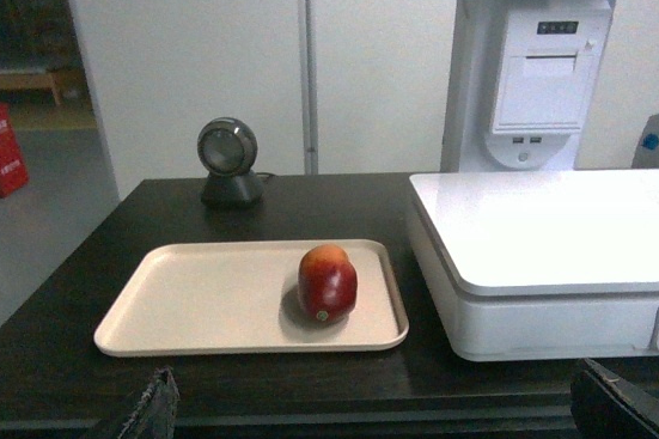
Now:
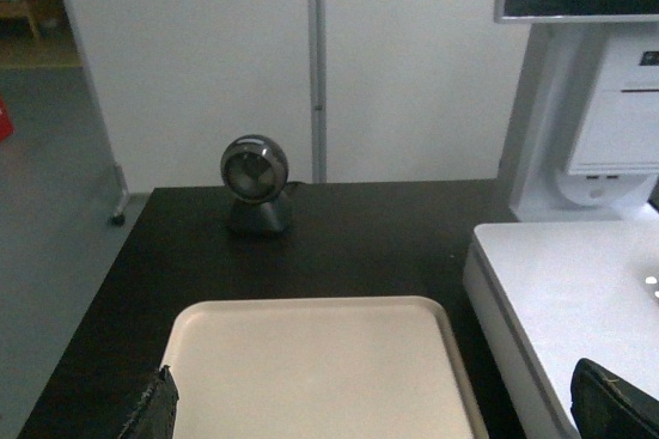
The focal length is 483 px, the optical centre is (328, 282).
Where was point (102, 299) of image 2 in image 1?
[84, 247]
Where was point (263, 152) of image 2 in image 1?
[235, 130]
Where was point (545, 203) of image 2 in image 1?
[480, 167]
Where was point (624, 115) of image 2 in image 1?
[532, 78]
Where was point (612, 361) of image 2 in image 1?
[509, 244]
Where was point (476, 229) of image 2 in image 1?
[411, 177]
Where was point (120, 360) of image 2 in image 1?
[93, 284]
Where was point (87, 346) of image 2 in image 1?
[66, 276]
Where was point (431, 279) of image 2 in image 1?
[379, 232]
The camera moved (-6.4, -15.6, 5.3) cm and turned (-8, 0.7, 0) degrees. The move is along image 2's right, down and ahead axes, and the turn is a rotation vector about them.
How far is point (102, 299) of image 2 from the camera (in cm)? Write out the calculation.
In image 1: (84, 247)
Lens distortion: small
Without the rotation = (84, 247) rotated by (8, -0.7, 0) degrees = (71, 178)
Shift in y = 178 - 299 = -121 px
Pixels from centre = 178 - 282 = -104 px
Depth = (focal length × move down - pixels from centre × move ahead) / shift = (483 × (-15.6) - (-104) × 5.3) / (-121) = (-7534.8 - (-551.2)) / (-121) = -6983.6 / (-121) = 57.7 cm
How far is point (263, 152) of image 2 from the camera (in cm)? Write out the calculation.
In image 1: (235, 130)
Lens distortion: small
Without the rotation = (235, 130) rotated by (8, -0.7, 0) degrees = (223, 51)
Shift in y = 51 - 152 = -101 px
Pixels from centre = 51 - 282 = -231 px
Depth = (focal length × move down - pixels from centre × move ahead) / shift = (483 × (-15.6) - (-231) × 5.3) / (-101) = (-7534.8 - (-1224.3)) / (-101) = -6310.5 / (-101) = 62.5 cm
